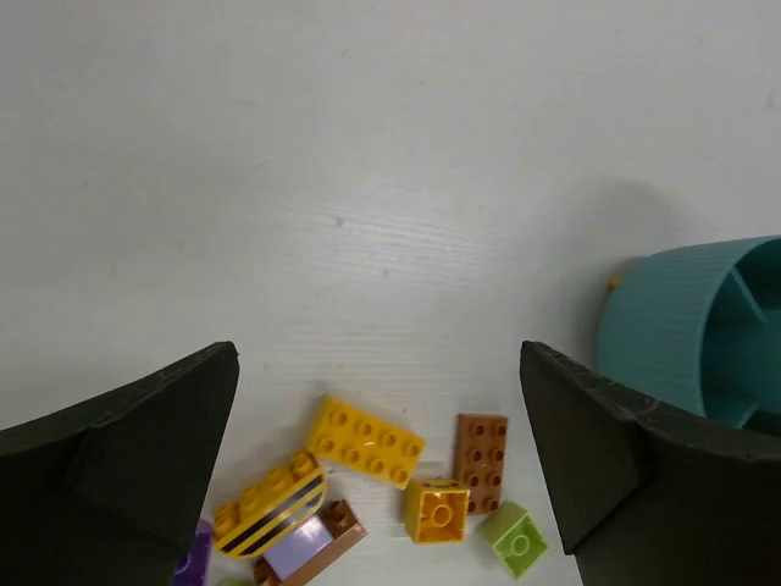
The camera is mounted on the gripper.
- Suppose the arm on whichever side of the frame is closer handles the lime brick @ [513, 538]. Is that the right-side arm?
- yes
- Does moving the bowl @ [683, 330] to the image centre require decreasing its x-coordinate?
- yes
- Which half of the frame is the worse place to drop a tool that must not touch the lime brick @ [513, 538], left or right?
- right
